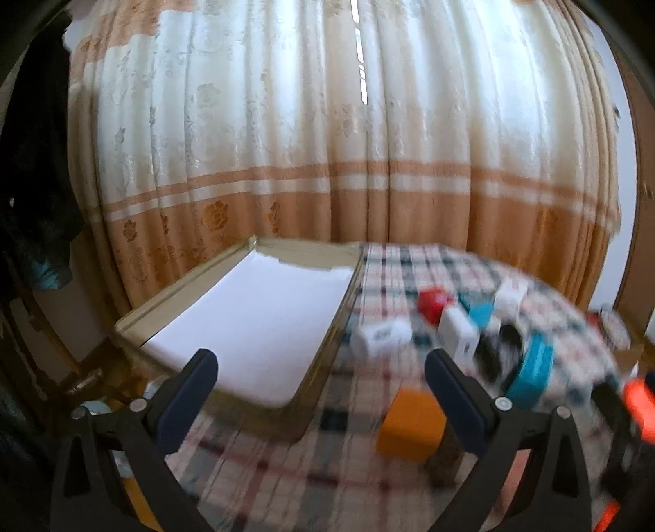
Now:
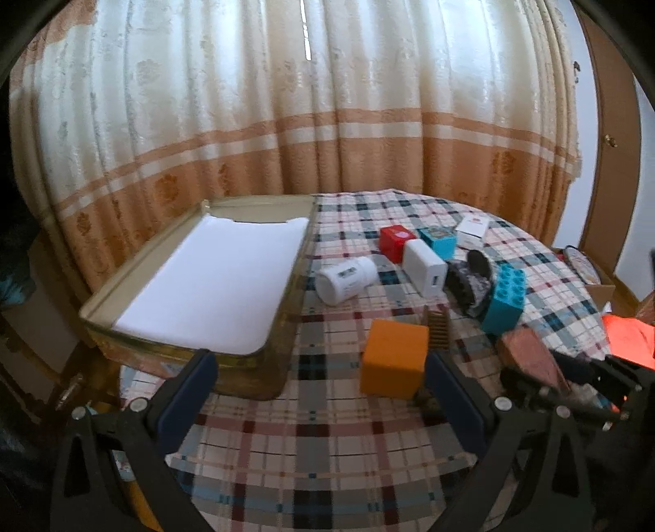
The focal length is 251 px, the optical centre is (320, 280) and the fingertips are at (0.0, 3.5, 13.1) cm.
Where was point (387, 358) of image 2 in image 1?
[406, 428]
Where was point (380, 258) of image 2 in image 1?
[417, 319]
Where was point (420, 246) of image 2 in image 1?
[457, 313]
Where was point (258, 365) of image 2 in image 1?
[284, 416]
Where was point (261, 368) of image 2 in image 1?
[286, 418]
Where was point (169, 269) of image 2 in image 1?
[209, 300]
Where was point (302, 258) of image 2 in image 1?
[342, 310]
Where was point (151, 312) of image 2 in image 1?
[183, 338]
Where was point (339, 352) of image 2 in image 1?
[362, 412]
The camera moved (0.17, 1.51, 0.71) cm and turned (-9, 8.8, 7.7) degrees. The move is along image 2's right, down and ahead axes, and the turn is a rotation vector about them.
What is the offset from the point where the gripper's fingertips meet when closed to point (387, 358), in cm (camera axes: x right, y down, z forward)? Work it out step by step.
Match in image 1: (406, 428)
Lens distortion: too large to triangulate
Depth: about 14.0 cm
Right of the camera: about 4.0 cm
Down from the camera: about 4.7 cm
Offset = (right, down, depth) - fingertips = (4.0, 4.7, 14.0) - (0.0, 3.5, 13.1) = (4.0, 1.2, 0.9) cm
Between the fingers? maybe
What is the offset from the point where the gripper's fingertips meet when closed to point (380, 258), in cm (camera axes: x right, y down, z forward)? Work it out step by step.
Match in image 1: (417, 319)
Lens distortion: too large to triangulate
Depth: about 29.7 cm
Right of the camera: about 7.3 cm
Down from the camera: about -2.6 cm
Offset = (right, down, depth) - fingertips = (7.3, -2.6, 29.7) - (0.0, 3.5, 13.1) = (7.3, -6.1, 16.6) cm
Between the fingers? no
